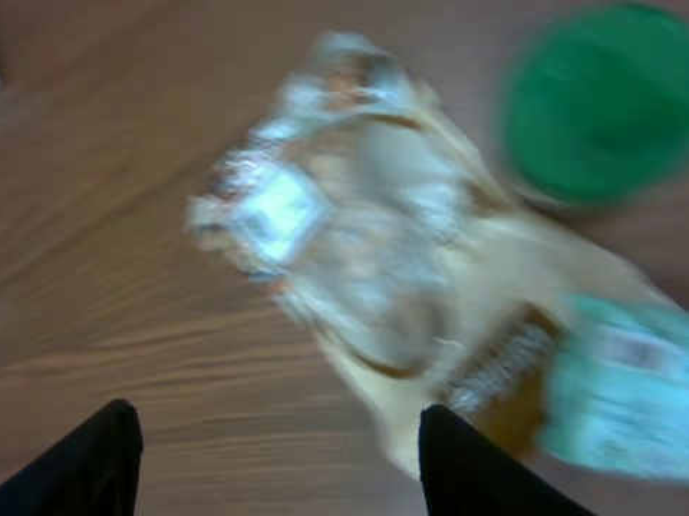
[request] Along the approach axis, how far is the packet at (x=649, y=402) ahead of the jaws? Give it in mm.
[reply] 85
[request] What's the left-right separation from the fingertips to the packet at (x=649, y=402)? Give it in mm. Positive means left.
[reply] -155
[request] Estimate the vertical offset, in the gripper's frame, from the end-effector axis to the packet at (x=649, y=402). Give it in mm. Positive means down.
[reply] 69
